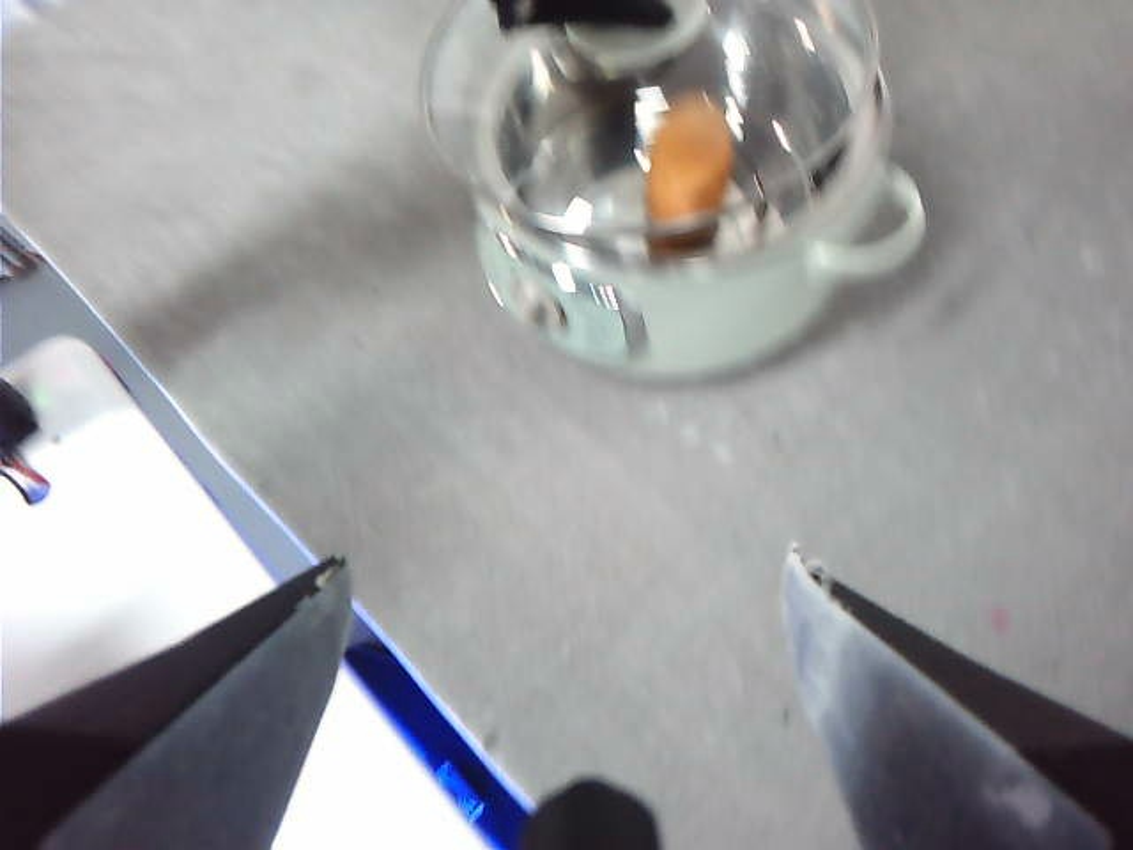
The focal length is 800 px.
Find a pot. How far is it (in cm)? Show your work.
Position in the image: (707, 301)
Endpoints: (471, 191), (917, 191)
Size in the image = 917 − 471 = 446 px
True size ≈ 24.4 cm
Distance = focal length × true size / size in the image = 800 × 24.4 / 446 = 43.8 cm
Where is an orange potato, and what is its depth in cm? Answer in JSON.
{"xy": [689, 162], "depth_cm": 47.2}
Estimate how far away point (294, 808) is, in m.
0.44
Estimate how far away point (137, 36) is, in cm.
70.5
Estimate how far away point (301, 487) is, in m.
0.51
